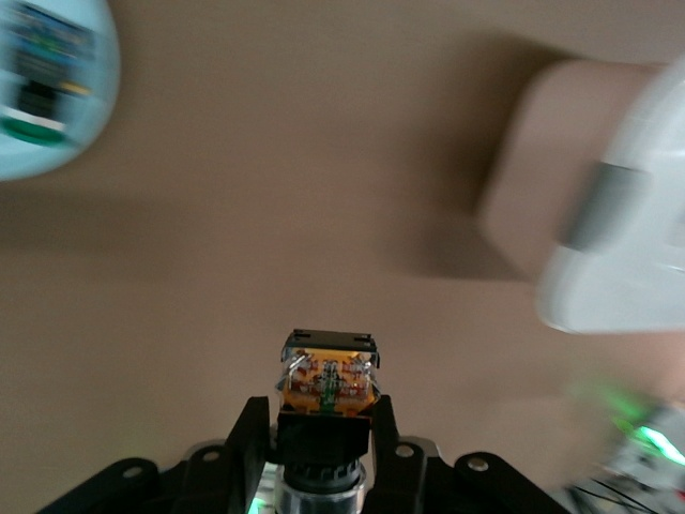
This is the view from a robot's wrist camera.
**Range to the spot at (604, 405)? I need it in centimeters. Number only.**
83.3

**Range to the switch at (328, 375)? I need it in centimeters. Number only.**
14.4

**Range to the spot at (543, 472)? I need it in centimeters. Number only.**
90.8

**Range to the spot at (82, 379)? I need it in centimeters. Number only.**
40.1

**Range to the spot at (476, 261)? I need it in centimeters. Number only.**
49.5

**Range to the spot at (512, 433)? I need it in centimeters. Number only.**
75.9

